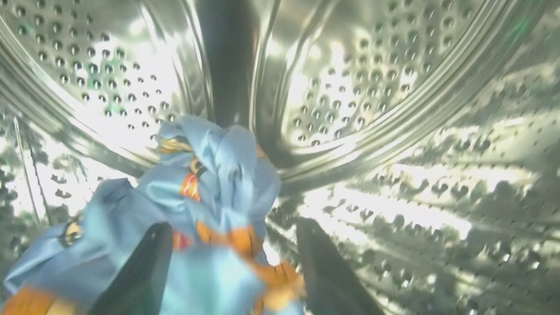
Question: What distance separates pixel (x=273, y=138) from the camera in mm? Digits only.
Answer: 346

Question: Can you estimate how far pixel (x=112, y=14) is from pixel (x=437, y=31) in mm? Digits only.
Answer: 278

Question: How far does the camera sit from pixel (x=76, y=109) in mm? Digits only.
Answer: 317

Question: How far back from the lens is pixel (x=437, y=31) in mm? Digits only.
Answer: 289

